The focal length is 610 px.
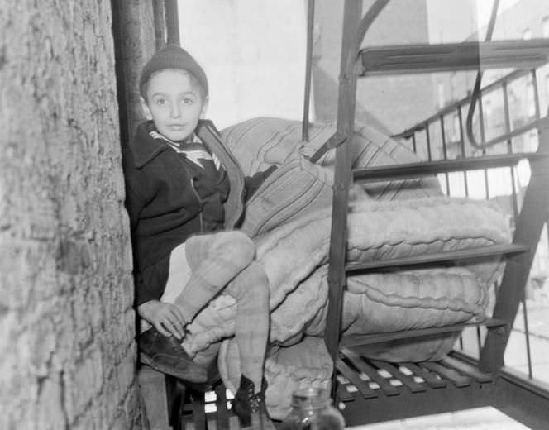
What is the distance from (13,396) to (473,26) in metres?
5.97

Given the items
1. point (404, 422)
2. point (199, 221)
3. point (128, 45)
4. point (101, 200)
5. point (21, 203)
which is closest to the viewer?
point (21, 203)

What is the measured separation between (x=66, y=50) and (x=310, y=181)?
38.3 inches

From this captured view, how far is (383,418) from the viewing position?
66.5 inches

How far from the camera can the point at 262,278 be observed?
4.56 feet

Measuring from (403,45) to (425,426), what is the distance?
3.80m

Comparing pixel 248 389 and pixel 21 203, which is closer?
pixel 21 203

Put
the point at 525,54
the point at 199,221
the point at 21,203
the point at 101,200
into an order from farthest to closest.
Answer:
the point at 199,221, the point at 525,54, the point at 101,200, the point at 21,203

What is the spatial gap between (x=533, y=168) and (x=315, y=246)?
59 centimetres

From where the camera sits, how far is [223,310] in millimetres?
1413

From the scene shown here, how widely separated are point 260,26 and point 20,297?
3964 mm

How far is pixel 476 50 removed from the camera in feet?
4.04

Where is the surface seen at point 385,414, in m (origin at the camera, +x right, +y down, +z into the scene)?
(0.31, 0.56, 1.70)

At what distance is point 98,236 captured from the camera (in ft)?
3.40

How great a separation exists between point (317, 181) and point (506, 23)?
239cm

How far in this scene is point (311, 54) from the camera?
167 cm

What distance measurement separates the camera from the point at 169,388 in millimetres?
1415

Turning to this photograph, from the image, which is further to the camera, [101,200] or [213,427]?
[213,427]

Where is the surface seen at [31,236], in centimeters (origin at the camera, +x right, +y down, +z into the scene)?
(-27, 2, 68)

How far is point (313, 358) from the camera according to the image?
5.08 feet

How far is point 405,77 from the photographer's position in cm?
635

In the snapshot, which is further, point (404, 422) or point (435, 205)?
point (404, 422)

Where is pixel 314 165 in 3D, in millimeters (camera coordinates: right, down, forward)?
(118, -145, 1786)
